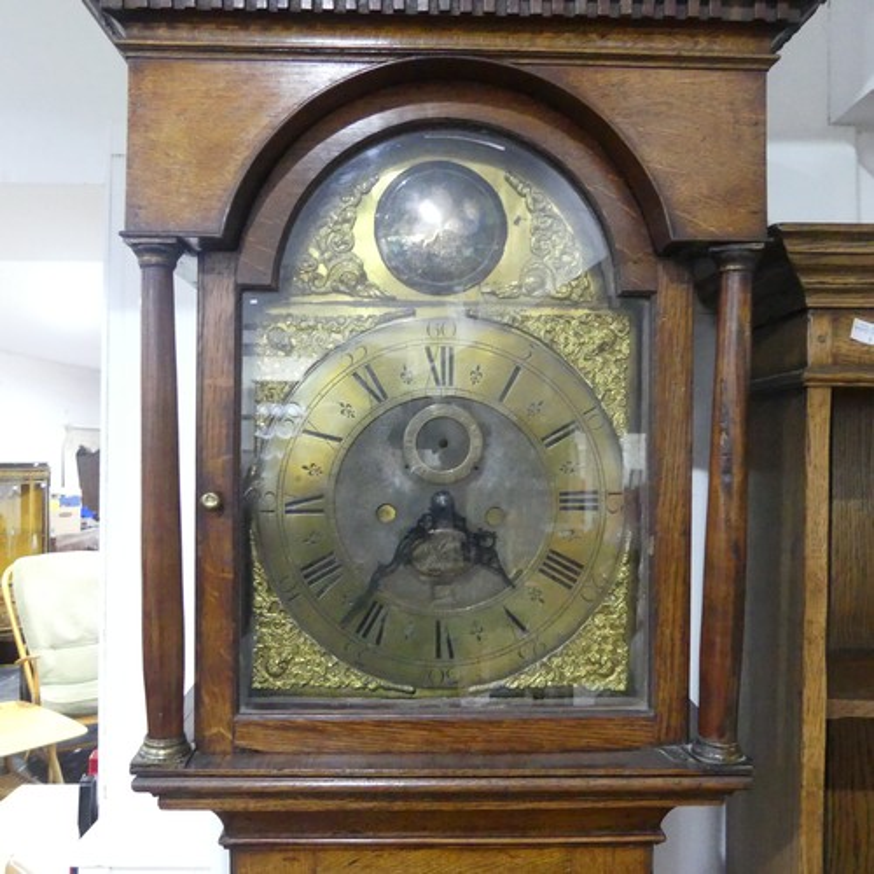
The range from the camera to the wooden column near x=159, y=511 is 91 centimetres.
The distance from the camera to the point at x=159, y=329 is 90 centimetres.
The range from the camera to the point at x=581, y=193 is 95 centimetres.
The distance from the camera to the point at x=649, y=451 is 95 centimetres.
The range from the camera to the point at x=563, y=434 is 96 centimetres.
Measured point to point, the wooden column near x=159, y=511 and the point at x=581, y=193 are 42 centimetres apart.
